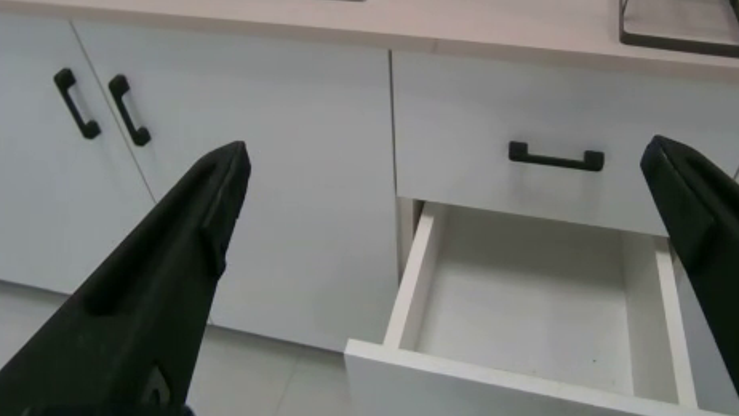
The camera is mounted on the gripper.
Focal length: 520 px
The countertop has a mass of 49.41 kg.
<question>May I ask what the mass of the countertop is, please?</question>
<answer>The countertop has a mass of 49.41 kg.</answer>
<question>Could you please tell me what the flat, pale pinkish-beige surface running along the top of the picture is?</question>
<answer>It is a countertop above the cabinets.</answer>
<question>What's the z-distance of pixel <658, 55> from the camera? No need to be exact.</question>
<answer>roughly 46 cm</answer>
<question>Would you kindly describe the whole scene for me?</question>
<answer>The camera looks down at a row of white cabinets with dark handles beneath a light-coloured countertop. On the right, a lower drawer is pulled out and looks empty, and a pale floor shows below. Two dark gripper fingers reach in from the left and right edges of the picture.</answer>
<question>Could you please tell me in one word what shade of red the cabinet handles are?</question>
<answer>Black</answer>
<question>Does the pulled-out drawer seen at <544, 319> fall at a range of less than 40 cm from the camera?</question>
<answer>nope</answer>
